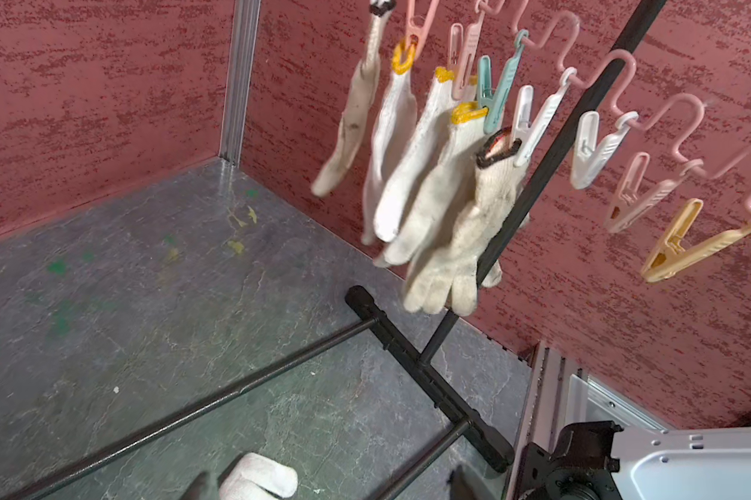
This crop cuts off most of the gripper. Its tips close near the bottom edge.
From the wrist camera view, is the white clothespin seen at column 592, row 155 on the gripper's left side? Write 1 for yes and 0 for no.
0

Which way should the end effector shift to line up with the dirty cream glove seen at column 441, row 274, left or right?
right

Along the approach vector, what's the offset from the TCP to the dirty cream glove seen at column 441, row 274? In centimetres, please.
27.5

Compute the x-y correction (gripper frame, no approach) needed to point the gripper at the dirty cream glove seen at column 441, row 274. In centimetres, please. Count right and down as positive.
(10.1, 9.9)

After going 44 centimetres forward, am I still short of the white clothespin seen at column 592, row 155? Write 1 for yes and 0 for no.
0

